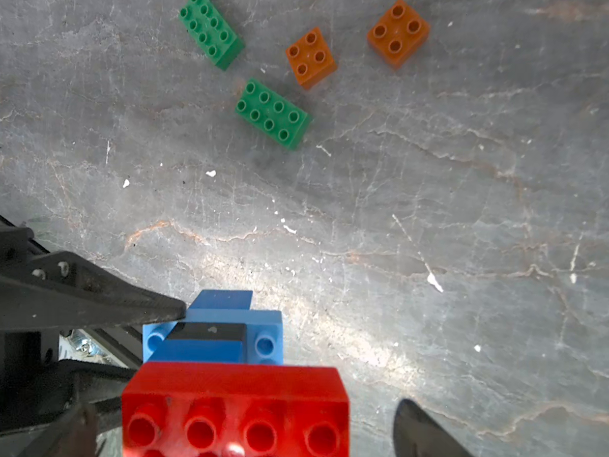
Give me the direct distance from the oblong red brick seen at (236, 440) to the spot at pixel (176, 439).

1.7cm.

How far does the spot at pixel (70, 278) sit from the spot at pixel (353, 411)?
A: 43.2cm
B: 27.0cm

B

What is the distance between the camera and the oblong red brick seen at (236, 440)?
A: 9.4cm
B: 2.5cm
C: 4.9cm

A

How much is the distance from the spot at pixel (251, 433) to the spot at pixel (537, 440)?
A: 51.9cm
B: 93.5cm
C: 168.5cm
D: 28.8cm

D

